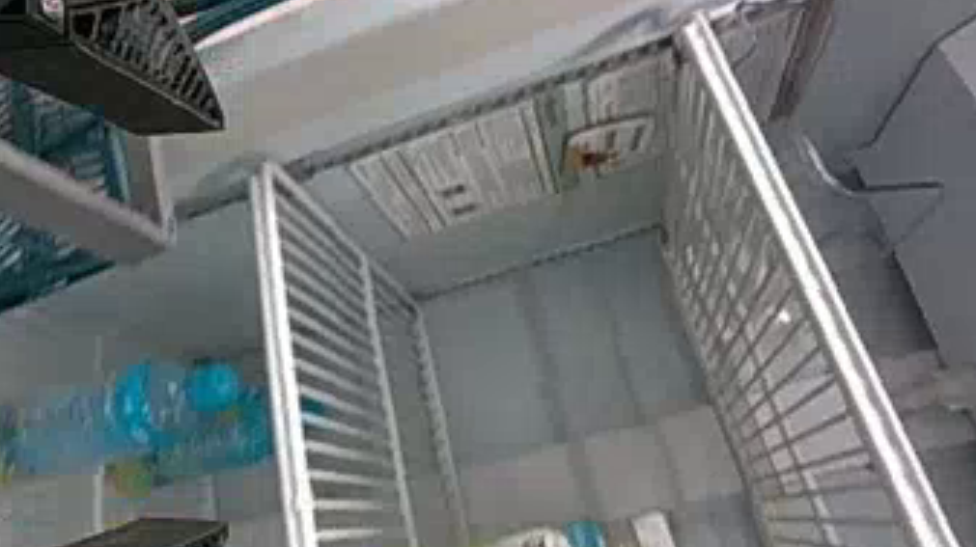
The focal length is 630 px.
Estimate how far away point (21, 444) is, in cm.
42.1
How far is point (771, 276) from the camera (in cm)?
36.3
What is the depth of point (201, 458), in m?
0.557
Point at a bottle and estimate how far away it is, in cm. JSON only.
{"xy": [85, 426], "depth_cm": 41.4}
